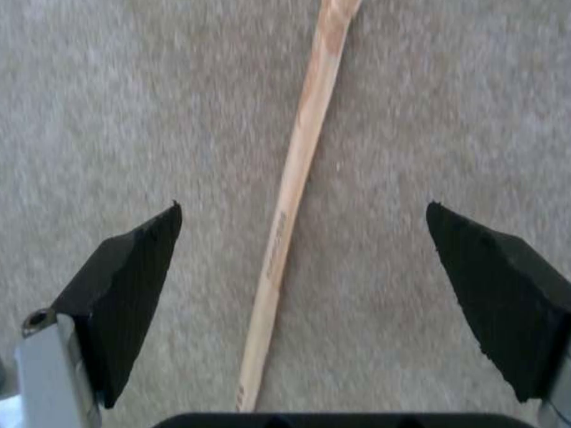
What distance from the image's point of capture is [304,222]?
205mm

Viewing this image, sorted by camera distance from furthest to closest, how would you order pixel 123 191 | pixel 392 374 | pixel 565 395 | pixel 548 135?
1. pixel 123 191
2. pixel 392 374
3. pixel 548 135
4. pixel 565 395

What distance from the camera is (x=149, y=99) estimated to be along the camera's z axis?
235 millimetres

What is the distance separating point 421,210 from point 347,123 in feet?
0.19

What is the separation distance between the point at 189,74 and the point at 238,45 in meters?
0.04

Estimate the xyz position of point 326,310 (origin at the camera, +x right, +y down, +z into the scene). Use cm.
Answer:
(2.9, 5.1, 21.0)

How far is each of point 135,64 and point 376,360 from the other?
0.24 meters

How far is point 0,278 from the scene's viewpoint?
34.4 cm

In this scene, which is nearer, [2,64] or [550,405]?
[550,405]

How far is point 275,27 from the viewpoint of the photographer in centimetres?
19.2

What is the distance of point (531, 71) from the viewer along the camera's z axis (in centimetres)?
15.0

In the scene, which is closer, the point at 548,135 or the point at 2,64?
the point at 548,135

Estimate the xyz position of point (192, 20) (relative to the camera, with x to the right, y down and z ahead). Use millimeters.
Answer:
(-66, -103, 212)

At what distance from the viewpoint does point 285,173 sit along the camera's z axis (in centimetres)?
19.0

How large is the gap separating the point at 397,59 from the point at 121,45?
0.684ft

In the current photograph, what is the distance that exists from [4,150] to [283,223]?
31.7 centimetres

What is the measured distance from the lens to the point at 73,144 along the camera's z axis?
10.76 inches

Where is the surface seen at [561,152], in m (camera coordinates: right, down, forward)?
(0.138, -0.023, 0.151)

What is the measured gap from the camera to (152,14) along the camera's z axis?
223 mm

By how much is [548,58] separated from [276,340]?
0.20 metres

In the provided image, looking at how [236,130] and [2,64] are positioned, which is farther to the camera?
[2,64]

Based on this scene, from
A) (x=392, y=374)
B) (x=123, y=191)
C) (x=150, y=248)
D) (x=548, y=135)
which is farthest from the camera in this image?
(x=123, y=191)

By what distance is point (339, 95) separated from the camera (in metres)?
0.18
